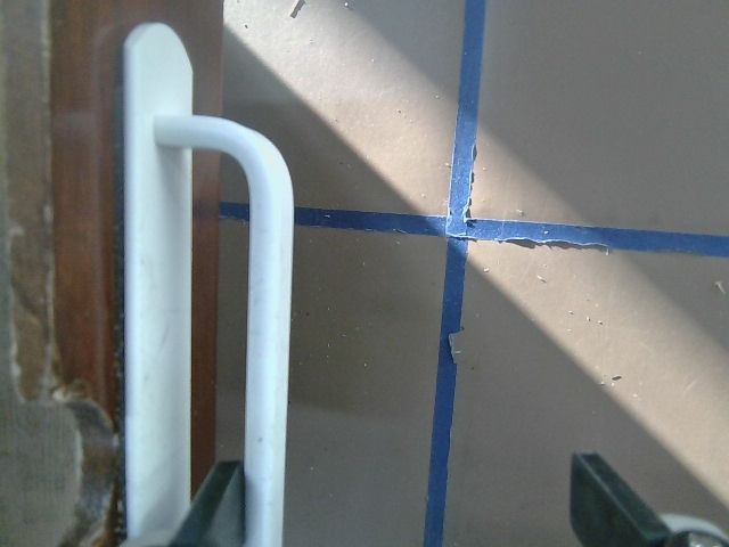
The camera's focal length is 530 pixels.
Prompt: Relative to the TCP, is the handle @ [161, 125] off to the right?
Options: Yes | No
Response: No

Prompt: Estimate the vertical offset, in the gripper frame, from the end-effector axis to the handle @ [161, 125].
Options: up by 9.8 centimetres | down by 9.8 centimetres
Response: up by 9.8 centimetres

